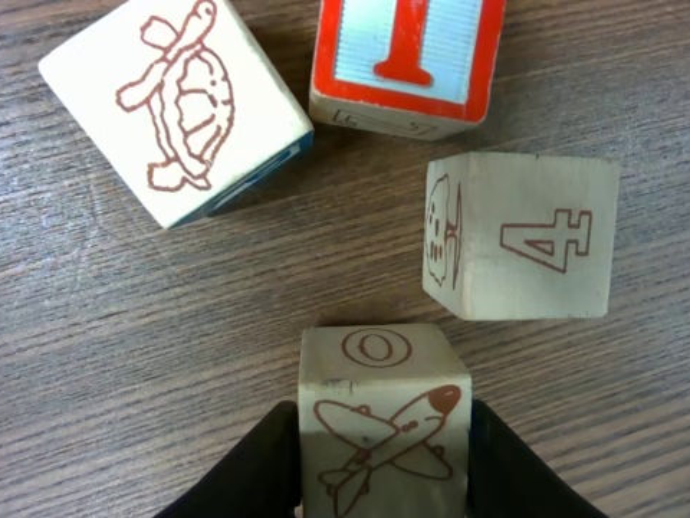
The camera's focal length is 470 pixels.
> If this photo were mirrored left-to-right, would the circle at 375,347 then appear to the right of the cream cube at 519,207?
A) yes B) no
A
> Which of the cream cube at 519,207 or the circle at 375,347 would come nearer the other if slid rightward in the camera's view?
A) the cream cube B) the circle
B
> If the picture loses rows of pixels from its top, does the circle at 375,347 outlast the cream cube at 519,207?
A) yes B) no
A
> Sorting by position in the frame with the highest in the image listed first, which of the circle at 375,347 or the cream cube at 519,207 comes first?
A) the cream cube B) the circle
A
